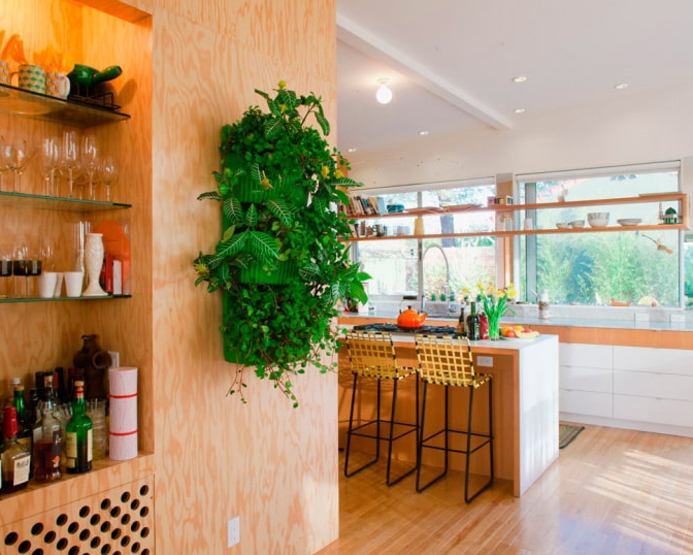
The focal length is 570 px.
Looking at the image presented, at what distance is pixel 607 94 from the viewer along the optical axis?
5363 mm

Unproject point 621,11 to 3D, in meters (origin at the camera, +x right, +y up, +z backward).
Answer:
(1.74, 1.68, -3.63)

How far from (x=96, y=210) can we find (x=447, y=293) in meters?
5.22

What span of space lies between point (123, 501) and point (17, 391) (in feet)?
1.62

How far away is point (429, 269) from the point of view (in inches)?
276

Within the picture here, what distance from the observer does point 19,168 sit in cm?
183

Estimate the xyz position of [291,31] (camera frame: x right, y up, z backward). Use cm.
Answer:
(-25, 111, -258)

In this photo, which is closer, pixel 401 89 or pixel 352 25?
pixel 352 25

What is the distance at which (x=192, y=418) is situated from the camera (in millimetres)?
2139

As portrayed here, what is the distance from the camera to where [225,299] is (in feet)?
7.37

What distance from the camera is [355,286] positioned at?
2.30 meters

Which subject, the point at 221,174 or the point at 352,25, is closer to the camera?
the point at 221,174

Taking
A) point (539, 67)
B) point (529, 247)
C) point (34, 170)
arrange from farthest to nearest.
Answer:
point (529, 247) > point (539, 67) > point (34, 170)

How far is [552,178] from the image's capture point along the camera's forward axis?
5.96 meters

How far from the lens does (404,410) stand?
13.3ft

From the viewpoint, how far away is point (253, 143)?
6.93ft

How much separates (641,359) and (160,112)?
4352mm

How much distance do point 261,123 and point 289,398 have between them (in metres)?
1.21

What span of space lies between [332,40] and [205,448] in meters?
1.99

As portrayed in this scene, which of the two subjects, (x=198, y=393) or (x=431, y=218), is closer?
(x=198, y=393)

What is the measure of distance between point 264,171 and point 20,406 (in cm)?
113

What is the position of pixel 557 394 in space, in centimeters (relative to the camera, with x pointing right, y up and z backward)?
(150, -83, -406)

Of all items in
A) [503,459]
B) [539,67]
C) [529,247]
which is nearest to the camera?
[503,459]
